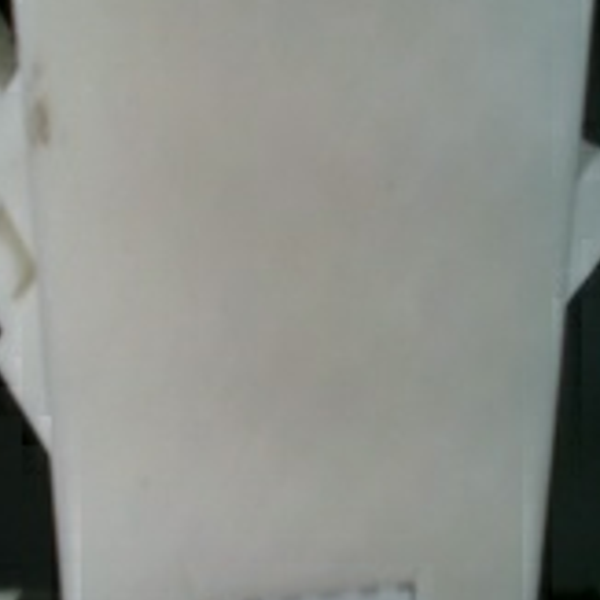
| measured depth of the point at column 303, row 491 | 66 millimetres |
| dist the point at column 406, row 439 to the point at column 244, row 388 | 19 millimetres |
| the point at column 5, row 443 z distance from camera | 239 millimetres |
